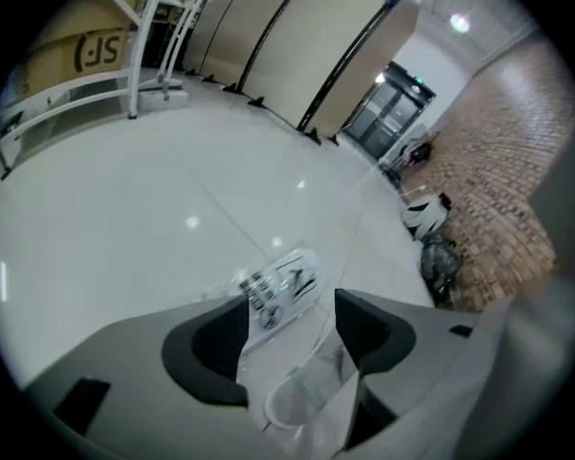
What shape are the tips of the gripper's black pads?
They are blunt, with rounded outer edges.
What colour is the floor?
White or pale grey
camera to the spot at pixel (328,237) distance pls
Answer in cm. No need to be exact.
42cm
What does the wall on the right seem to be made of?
Brick
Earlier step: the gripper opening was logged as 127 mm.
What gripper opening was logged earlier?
127 mm
